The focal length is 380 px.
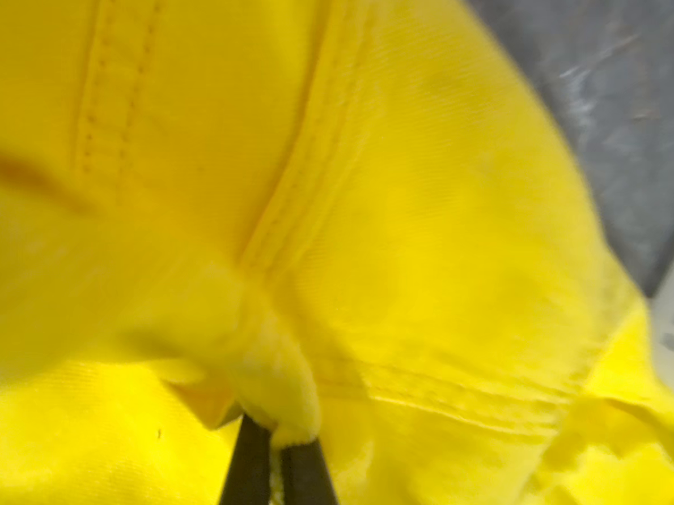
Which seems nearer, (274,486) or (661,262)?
(274,486)

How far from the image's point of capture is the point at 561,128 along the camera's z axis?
0.160m

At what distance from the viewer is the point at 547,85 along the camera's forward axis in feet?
0.491

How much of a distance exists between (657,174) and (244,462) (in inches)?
8.07

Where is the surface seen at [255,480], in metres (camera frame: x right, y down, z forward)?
(-0.016, 0.039, 0.072)

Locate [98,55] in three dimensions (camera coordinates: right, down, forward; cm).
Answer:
(-5.1, -4.0, 7.1)

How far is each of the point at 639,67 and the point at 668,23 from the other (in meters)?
0.016

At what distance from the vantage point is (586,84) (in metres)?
0.157

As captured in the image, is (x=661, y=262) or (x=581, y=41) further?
(x=661, y=262)

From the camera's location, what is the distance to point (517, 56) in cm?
13.9

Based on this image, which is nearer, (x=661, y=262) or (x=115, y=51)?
(x=115, y=51)

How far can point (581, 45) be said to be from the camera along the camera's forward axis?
0.149 metres

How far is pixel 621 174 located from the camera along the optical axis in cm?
18.3

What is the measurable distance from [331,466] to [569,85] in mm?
150

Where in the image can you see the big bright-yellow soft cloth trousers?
(10,173)

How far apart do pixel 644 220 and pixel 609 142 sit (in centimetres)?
4.8

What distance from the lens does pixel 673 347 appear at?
204mm

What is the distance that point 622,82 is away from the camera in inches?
6.43
